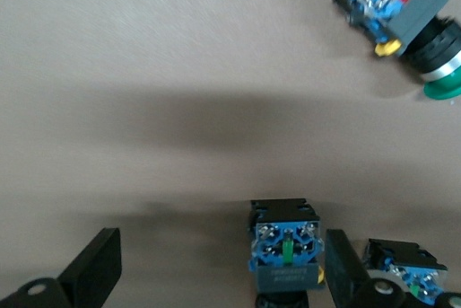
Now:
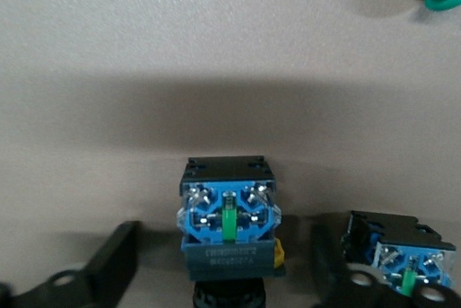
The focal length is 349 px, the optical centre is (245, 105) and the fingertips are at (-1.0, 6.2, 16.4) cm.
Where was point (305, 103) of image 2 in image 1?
[334, 158]
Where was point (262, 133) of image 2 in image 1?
[300, 179]
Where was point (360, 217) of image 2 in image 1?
[376, 244]
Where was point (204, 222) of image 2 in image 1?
[269, 250]
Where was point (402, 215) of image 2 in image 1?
[407, 242]
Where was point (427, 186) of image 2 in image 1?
[424, 221]
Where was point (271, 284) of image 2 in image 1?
[312, 294]
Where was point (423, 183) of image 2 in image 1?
[422, 219]
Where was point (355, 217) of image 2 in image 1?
[372, 244]
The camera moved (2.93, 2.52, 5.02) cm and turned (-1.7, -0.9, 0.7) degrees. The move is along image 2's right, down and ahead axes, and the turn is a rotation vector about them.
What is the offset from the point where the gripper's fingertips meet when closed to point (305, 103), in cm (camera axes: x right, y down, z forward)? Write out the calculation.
Same point in image 1: (334, 158)
Lens distortion: small
With the camera's turn undone = (334, 158) rotated by (1.7, 0.9, -0.7) degrees = (340, 147)
Shift in y = 147 − 103 = 44 px
Pixels from centre = 147 − 105 = 42 px
Depth = (focal length × move down − pixels from centre × move ahead) / shift = (349 × 2.52 − 42 × 5.02) / 44 = (879.48 − 210.84) / 44 = 668.64 / 44 = 15.2 cm
Right of the camera = (x − centre x) × depth / focal length = (305 − 245) × 15.2 / 349 = 2.6 cm
Down from the camera = (y − centre y) × depth / focal length = (103 − 105) × 15.2 / 349 = -0.1 cm
From the fingertips = (right, down, depth) − fingertips = (2.6, -0.1, 15.2) − (-1.0, 6.2, 16.4) = (3.6, -6.3, -1.2) cm
Would closing now pinch that exact spot? no
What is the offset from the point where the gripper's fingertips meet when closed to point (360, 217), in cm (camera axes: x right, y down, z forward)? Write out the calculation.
Same point in image 1: (376, 244)
Lens distortion: small
With the camera's turn undone = (376, 244) rotated by (1.7, 0.9, -0.7) degrees = (382, 231)
Shift in x = 382 − 360 = 22 px
Pixels from centre = 382 − 245 = 137 px
Depth = (focal length × move right − pixels from centre × move ahead) / shift = (349 × 2.93 − 137 × 5.02) / 22 = (1022.57 − 687.74) / 22 = 334.83 / 22 = 15.2 cm
Right of the camera = (x − centre x) × depth / focal length = (360 − 245) × 15.2 / 349 = 5.0 cm
Down from the camera = (y − centre y) × depth / focal length = (217 − 105) × 15.2 / 349 = 4.9 cm
From the fingertips = (right, down, depth) − fingertips = (5.0, 4.9, 15.2) − (-1.0, 6.2, 16.4) = (6.0, -1.3, -1.2) cm
Would closing now pinch that exact spot? no
